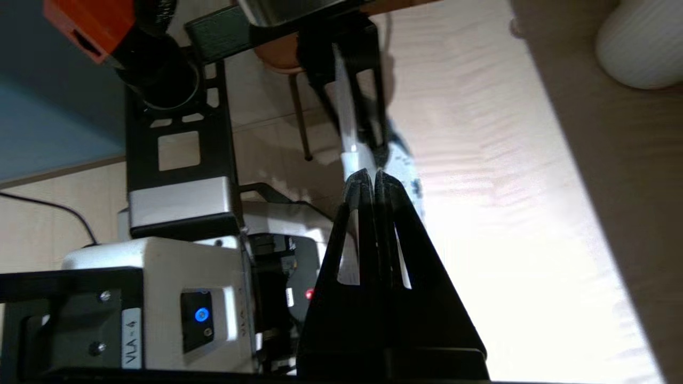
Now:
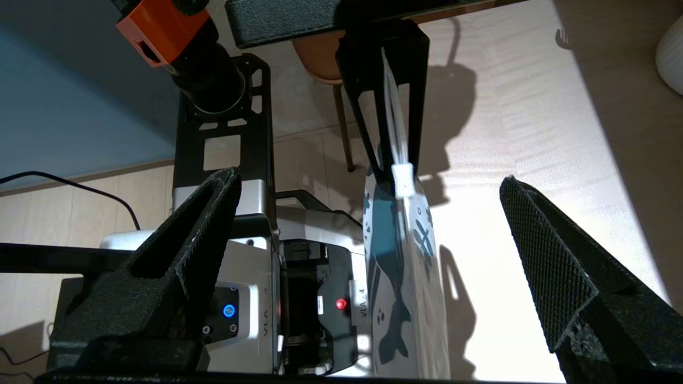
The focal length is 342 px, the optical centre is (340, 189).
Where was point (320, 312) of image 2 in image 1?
[290, 304]
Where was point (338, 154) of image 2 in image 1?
[294, 143]
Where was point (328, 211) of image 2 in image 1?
[290, 202]
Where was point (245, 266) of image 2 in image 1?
[216, 268]
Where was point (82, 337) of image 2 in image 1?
on the gripper
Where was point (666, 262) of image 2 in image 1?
[613, 232]
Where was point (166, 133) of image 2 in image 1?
[107, 131]
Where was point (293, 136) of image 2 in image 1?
[244, 127]
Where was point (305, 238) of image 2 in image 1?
[269, 232]
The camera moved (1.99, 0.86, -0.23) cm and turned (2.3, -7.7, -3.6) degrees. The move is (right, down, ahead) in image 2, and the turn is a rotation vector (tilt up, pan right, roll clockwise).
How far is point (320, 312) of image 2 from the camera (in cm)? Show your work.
In image 1: (290, 304)
Lens distortion: small
Without the rotation = (290, 304) rotated by (-2.3, 7.7, 3.6) degrees = (328, 316)
Disparity in x = 328 − 320 = 8 px, too small to triangulate
Estimated depth ≈ 83.7 cm
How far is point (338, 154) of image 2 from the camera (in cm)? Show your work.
In image 1: (294, 143)
Lens distortion: small
Without the rotation = (294, 143) rotated by (-2.3, 7.7, 3.6) degrees = (343, 156)
Disparity in x = 343 − 338 = 5 px, too small to triangulate
Estimated depth ≈ 127.3 cm
